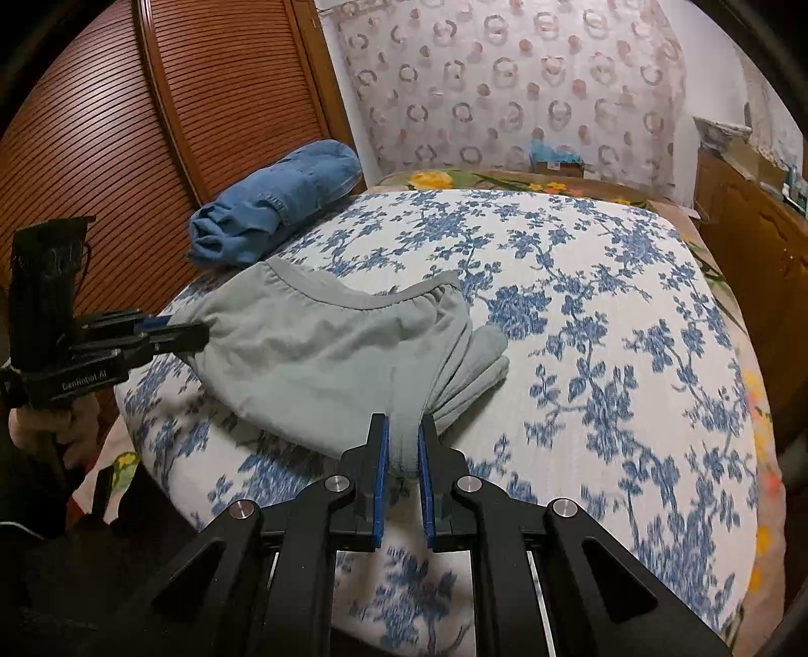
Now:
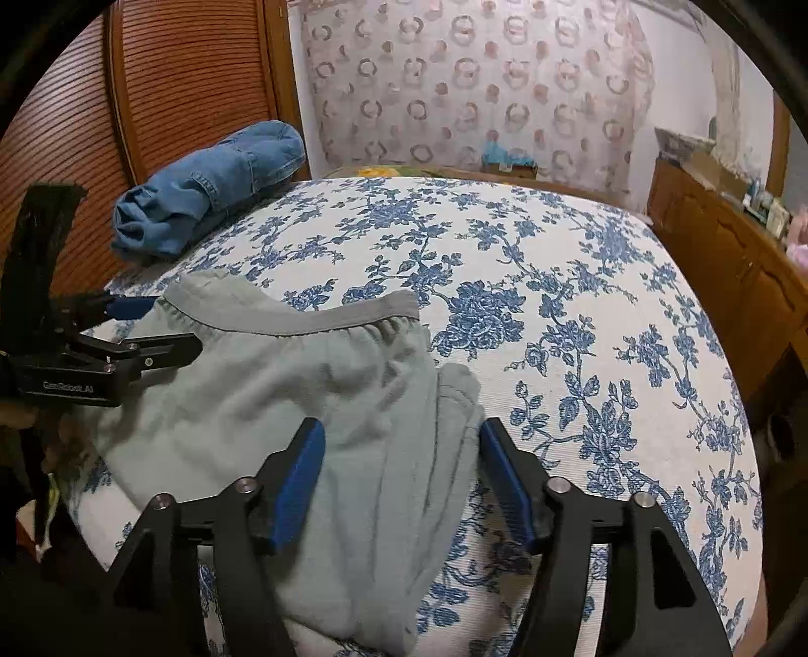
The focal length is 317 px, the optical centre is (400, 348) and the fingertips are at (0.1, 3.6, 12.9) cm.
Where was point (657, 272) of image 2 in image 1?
[676, 271]
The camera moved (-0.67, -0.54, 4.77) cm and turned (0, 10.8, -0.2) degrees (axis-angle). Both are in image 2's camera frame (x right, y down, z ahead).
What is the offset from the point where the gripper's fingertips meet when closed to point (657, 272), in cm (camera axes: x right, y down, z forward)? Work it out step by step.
Match in image 1: (676, 271)
Lens distortion: too large to triangulate
Depth: about 20.0 cm
Right of the camera: about 22.3 cm
Down from the camera: about -6.6 cm
From the fingertips = (right, down, depth) - fingertips = (22.3, -6.6, 20.0) - (0.1, 3.6, 12.9) = (22.2, -10.2, 7.1) cm
Between the fingers? no
